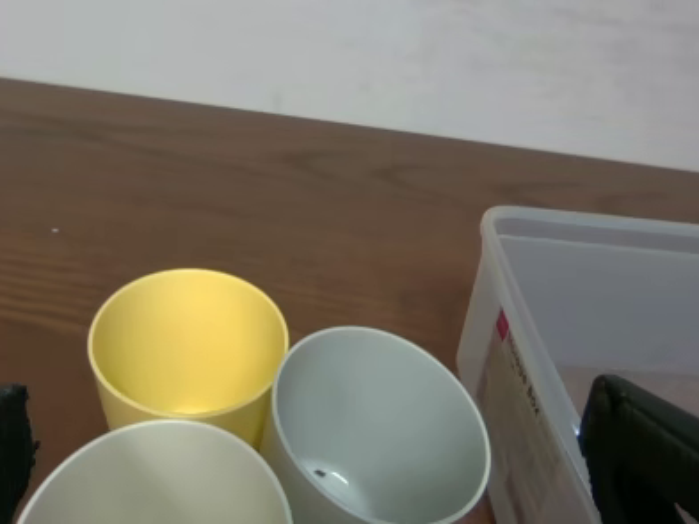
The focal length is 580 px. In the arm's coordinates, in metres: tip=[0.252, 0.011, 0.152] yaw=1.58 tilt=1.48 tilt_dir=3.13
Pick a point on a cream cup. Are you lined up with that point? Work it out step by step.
Cream cup: at (160, 480)
Going straight down, the gripper lands: below the picture
Offset right in the picture ~ -0.030 m
Offset up in the picture ~ 0.051 m
Picture right, in the arm's axes = (cos(yaw), sin(yaw)) = (cos(1.58), sin(1.58)) = (-0.009, 1.000)
Picture up, in the arm's axes = (-sin(yaw), cos(yaw)) = (-1.000, -0.009)
Move = offset right * picture right + offset up * picture up = -0.030 * (-0.009, 1.000) + 0.051 * (-1.000, -0.009) = (-0.051, -0.030) m
Target = tip + move = (0.252, 0.011) + (-0.051, -0.030) = (0.201, -0.019) m
Length of the move = sqrt((-0.051)**2 + (-0.030)**2) = 0.059 m
Lined up (within 0.02 m)? 0.059 >= 0.02, so no
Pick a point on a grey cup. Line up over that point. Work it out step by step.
Grey cup: at (377, 421)
Going straight down, the gripper lands: below the picture
Offset right in the picture ~ 0.053 m
Offset up in the picture ~ 0.099 m
Picture right, in the arm's axes = (cos(yaw), sin(yaw)) = (cos(1.58), sin(1.58)) = (-0.009, 1.000)
Picture up, in the arm's axes = (-sin(yaw), cos(yaw)) = (-1.000, -0.009)
Move = offset right * picture right + offset up * picture up = 0.053 * (-0.009, 1.000) + 0.099 * (-1.000, -0.009) = (-0.099, 0.052) m
Target = tip + move = (0.252, 0.011) + (-0.099, 0.052) = (0.153, 0.063) m
Length of the move = sqrt((-0.099)**2 + 0.052**2) = 0.112 m
Lined up before the move (within 0.02 m)? 0.112 >= 0.02, so no
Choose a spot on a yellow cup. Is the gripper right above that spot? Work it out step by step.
Yellow cup: at (185, 350)
Going straight down, the gripper lands: below the picture
Offset right in the picture ~ -0.034 m
Offset up in the picture ~ 0.128 m
Picture right, in the arm's axes = (cos(yaw), sin(yaw)) = (cos(1.58), sin(1.58)) = (-0.009, 1.000)
Picture up, in the arm's axes = (-sin(yaw), cos(yaw)) = (-1.000, -0.009)
Move = offset right * picture right + offset up * picture up = -0.034 * (-0.009, 1.000) + 0.128 * (-1.000, -0.009) = (-0.128, -0.035) m
Target = tip + move = (0.252, 0.011) + (-0.128, -0.035) = (0.124, -0.024) m
Length of the move = sqrt((-0.128)**2 + (-0.035)**2) = 0.133 m
Lined up (within 0.02 m)? 0.133 >= 0.02, so no
